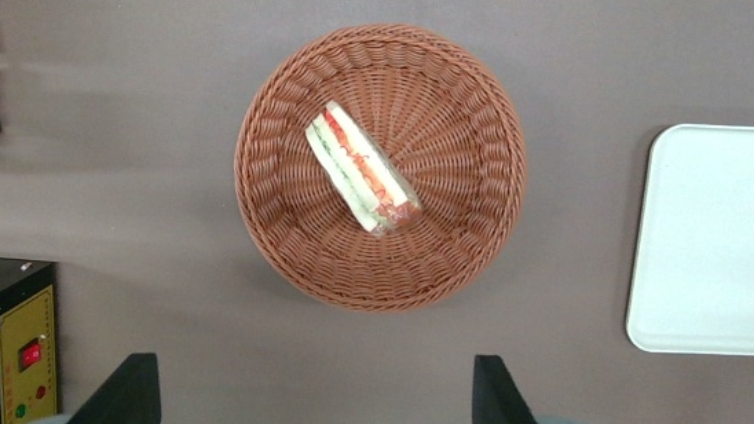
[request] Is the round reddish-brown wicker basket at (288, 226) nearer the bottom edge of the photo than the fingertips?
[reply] no
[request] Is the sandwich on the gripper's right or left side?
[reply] right
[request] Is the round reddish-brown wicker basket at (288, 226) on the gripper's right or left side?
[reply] left
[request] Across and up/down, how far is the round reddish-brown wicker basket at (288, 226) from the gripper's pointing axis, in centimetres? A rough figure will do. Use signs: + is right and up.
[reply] (-6, -6)
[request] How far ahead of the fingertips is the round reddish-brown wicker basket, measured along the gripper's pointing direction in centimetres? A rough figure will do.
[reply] 42
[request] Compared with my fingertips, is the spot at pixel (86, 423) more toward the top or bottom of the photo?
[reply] bottom
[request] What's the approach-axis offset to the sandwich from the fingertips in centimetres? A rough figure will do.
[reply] 33
